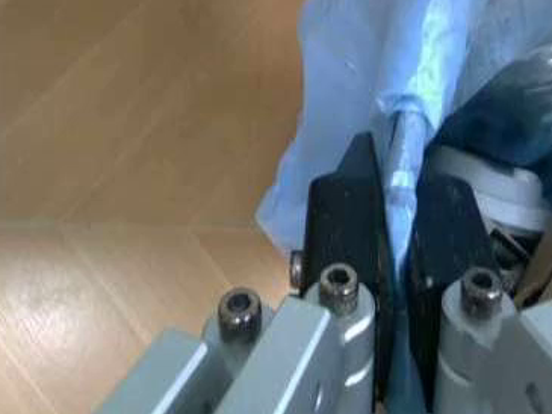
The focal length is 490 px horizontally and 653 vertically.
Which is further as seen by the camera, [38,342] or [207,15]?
[207,15]

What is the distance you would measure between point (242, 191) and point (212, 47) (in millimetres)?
205

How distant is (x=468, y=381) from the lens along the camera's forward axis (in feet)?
0.278

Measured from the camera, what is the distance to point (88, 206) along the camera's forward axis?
0.825m

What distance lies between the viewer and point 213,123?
0.875m

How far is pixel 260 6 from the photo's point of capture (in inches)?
36.07

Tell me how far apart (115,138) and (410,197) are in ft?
2.649

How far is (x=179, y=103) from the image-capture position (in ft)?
2.849

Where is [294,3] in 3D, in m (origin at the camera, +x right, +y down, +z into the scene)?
(0.035, -0.284, 0.897)

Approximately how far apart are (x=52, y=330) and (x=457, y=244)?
0.806 m

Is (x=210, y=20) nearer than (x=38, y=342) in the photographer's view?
No

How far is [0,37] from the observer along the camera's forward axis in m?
0.836

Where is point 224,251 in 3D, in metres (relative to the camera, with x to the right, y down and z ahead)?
(-0.084, 0.056, 0.851)

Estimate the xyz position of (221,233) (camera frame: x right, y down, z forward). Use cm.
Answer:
(-8.9, 3.3, 85.4)

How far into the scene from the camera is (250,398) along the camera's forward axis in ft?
0.234

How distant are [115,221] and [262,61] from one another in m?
0.327

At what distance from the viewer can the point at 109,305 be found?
812 mm

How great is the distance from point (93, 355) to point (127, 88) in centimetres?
32.8

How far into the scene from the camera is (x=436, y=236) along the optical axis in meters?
0.094
